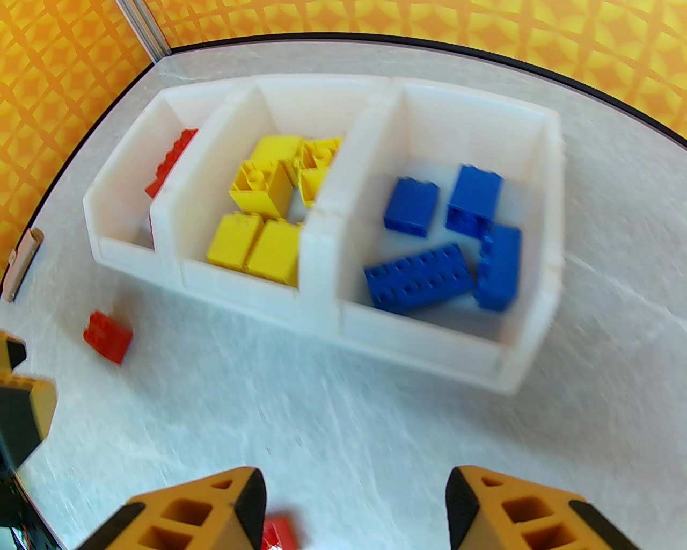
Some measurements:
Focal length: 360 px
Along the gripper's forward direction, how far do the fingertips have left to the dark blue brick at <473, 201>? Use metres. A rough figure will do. 0.17 metres
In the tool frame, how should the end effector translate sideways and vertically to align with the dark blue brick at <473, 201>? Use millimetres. 80 millimetres to the right, 38 millimetres up
